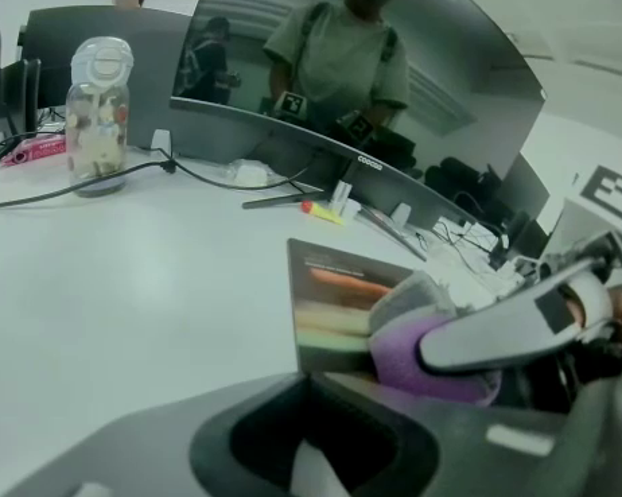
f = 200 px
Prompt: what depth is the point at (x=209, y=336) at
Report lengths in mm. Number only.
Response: 109

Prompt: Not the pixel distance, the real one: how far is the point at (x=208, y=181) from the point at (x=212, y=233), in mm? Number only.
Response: 159

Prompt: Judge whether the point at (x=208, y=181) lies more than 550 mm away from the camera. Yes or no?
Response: No

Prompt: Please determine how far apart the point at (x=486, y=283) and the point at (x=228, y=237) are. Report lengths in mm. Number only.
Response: 582

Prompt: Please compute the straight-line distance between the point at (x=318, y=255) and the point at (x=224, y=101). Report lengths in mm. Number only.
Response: 246

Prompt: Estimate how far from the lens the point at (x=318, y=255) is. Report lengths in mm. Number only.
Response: 228

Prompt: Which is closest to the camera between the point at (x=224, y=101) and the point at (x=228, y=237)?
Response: point at (x=228, y=237)

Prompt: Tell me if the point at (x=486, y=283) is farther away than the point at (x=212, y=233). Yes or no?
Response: Yes

